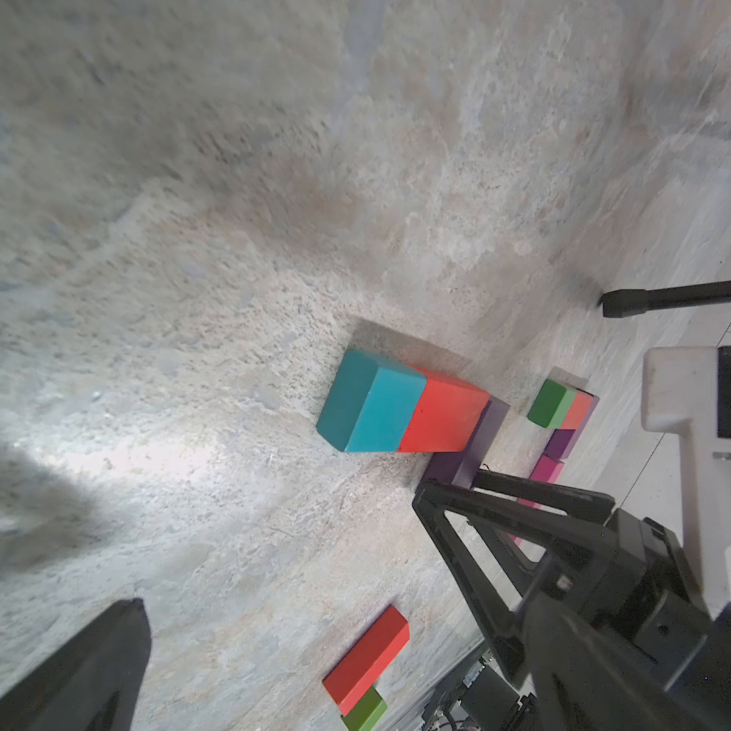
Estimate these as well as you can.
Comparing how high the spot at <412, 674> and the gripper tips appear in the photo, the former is lower.
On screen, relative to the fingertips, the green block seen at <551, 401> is higher.
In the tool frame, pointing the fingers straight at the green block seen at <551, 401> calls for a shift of 14 centimeters right and 5 centimeters down.
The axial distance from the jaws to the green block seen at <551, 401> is 18 centimeters.
